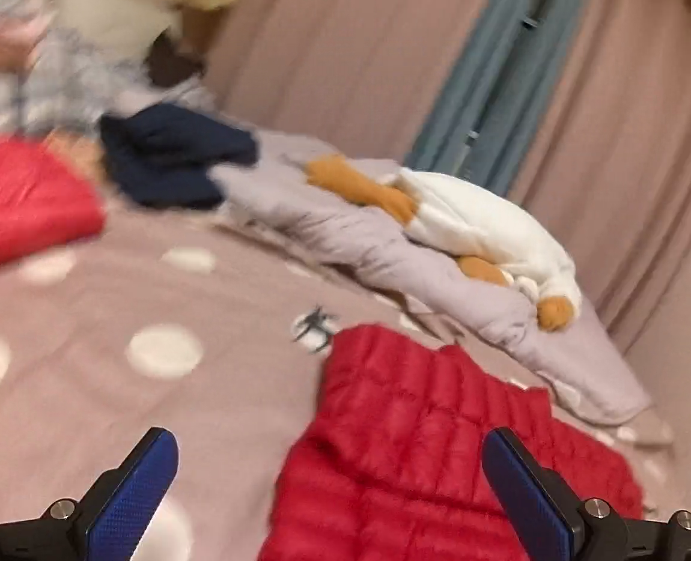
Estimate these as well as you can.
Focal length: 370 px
the navy garment at (x=173, y=159)–point (x=624, y=435) distance (cm)	103.2
d(point (x=345, y=465), the polka-dot bedspread at (x=53, y=393)) (cm)	23.5
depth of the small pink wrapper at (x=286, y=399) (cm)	not in this picture
pixel of the white plush goose	(x=486, y=225)
lilac duvet visible	yes
